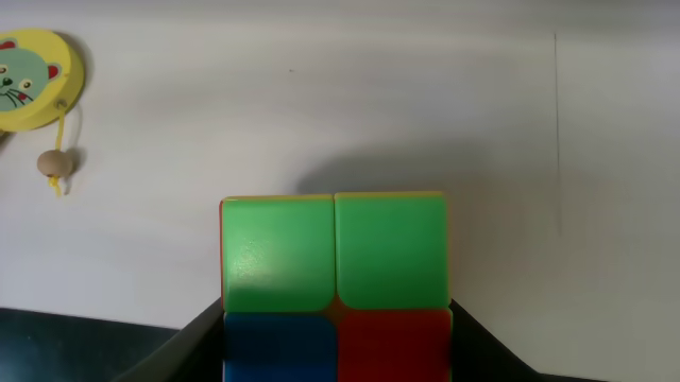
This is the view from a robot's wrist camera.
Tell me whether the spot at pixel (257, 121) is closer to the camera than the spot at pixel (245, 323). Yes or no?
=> No.
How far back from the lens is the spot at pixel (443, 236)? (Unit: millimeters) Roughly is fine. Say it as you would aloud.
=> Seventy-eight millimetres.
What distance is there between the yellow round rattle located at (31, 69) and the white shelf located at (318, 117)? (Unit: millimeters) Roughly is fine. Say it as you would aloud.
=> One hundred twenty-nine millimetres.
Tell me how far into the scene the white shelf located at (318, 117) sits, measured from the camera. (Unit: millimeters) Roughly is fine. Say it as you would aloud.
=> One hundred forty-nine millimetres.
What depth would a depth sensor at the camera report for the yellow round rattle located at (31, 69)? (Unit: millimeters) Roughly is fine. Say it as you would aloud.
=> One hundred fifty-three millimetres.
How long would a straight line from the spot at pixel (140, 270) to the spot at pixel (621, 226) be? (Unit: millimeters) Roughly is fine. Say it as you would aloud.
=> One hundred ninety-one millimetres.
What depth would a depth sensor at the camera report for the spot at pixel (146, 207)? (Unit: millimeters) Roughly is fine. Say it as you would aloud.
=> One hundred forty-three millimetres.
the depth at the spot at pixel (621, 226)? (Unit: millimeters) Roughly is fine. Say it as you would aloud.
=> One hundred thirty-six millimetres.
